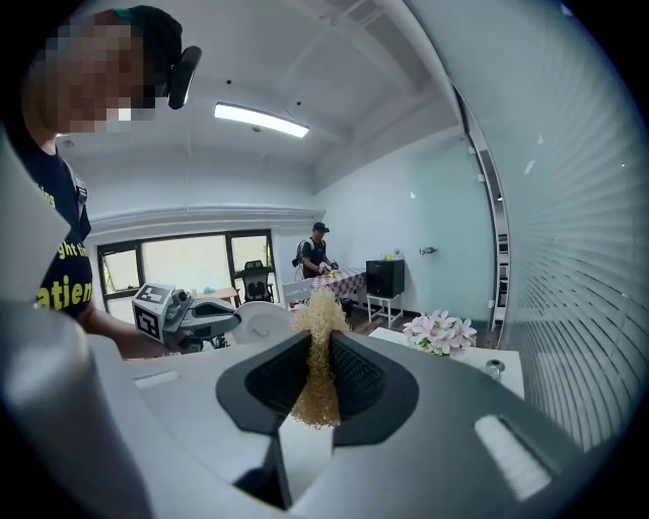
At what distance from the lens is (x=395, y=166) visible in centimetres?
195.8

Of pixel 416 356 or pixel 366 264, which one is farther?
pixel 366 264

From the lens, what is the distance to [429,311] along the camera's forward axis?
5.996ft

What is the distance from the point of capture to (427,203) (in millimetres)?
1699

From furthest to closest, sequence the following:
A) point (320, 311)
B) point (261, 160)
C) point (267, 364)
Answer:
point (261, 160)
point (320, 311)
point (267, 364)

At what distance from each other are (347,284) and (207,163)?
10.665ft

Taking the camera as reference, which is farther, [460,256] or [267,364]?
[460,256]

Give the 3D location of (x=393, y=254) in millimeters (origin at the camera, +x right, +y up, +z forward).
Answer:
(1038, 8, 2124)

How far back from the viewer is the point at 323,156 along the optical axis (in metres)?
3.19

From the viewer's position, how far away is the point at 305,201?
3501 millimetres

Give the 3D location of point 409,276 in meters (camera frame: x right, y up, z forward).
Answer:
(1.252, -0.303, 2.045)

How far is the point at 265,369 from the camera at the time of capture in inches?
2.46

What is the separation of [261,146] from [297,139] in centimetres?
74.7

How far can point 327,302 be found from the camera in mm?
106

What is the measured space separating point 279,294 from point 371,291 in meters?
2.08

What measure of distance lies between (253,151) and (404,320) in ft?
13.61

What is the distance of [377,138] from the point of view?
2117mm

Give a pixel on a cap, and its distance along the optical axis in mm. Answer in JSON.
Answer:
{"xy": [320, 227], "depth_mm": 2356}
